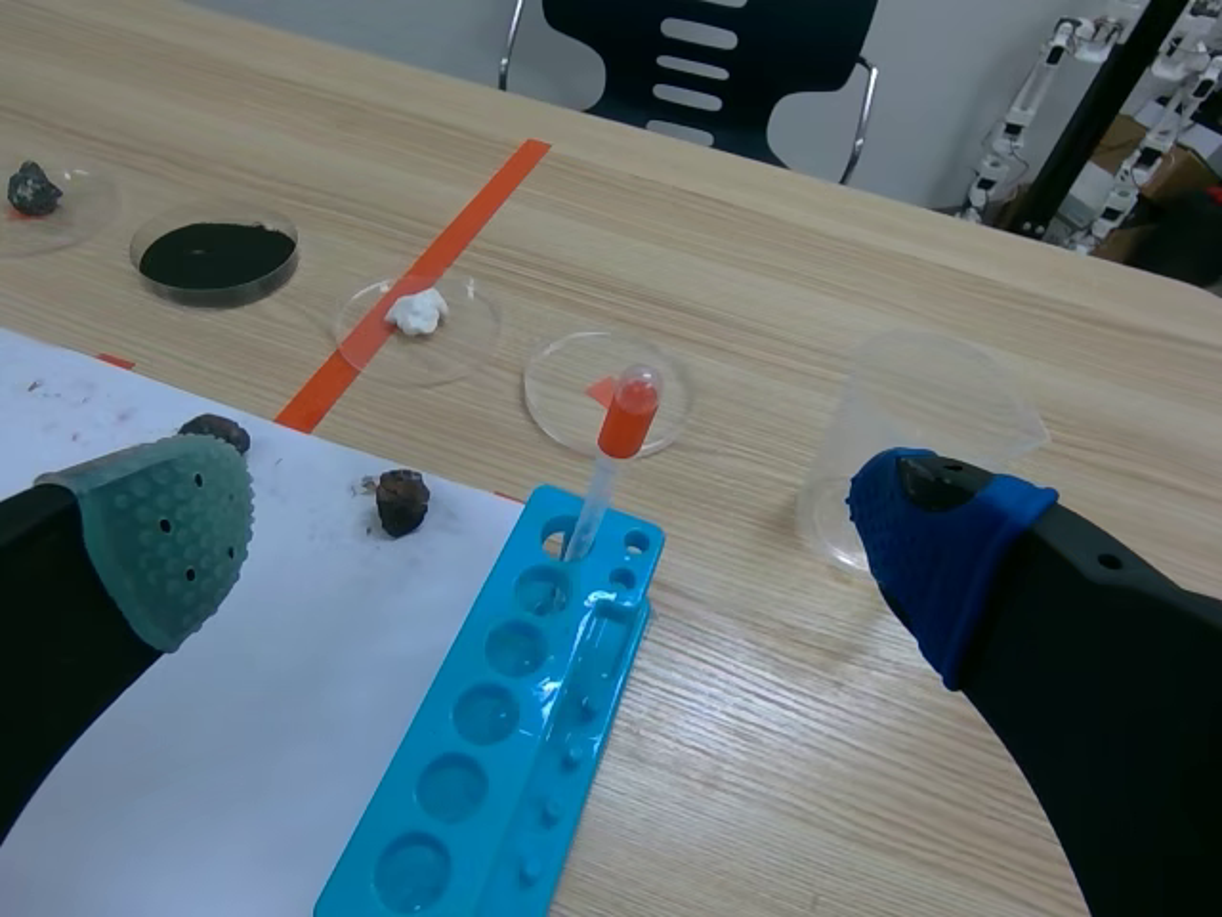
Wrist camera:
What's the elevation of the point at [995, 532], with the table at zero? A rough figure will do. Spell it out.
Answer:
twenty-three centimetres
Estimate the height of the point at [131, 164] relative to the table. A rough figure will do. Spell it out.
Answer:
zero centimetres
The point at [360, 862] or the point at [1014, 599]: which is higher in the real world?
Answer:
the point at [1014, 599]
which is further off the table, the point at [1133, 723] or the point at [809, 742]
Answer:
the point at [1133, 723]
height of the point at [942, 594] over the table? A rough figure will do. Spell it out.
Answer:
twenty-two centimetres
